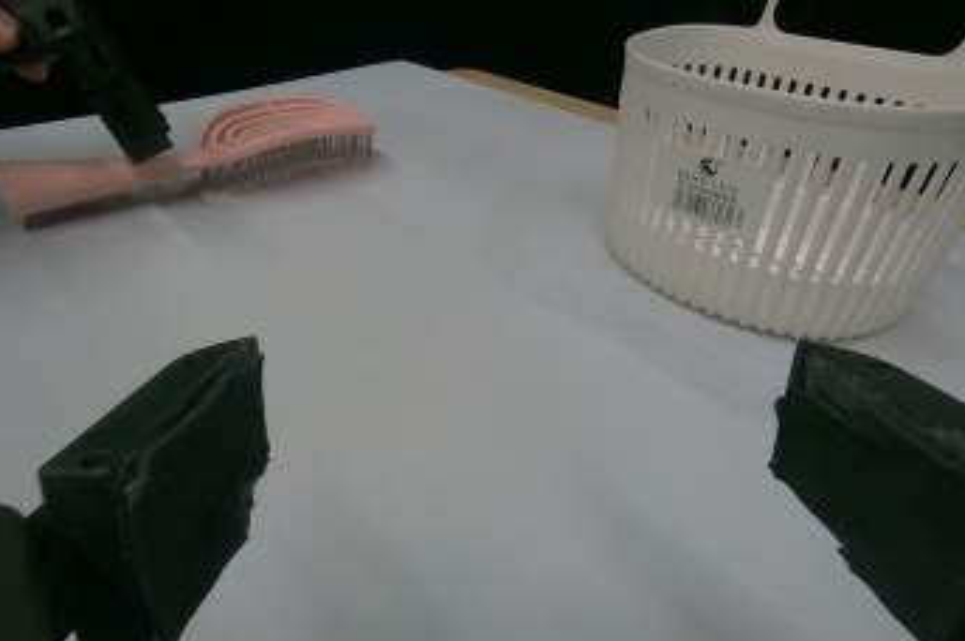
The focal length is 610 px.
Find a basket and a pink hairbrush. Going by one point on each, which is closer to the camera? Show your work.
Basket: at (811, 150), depth ≈ 21.7 cm
Pink hairbrush: at (274, 139), depth ≈ 38.7 cm
Comparison: 21.7 < 38.7
Closer to the camera: basket
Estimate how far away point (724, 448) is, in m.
0.215
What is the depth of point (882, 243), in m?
0.237
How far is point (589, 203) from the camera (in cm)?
38.2
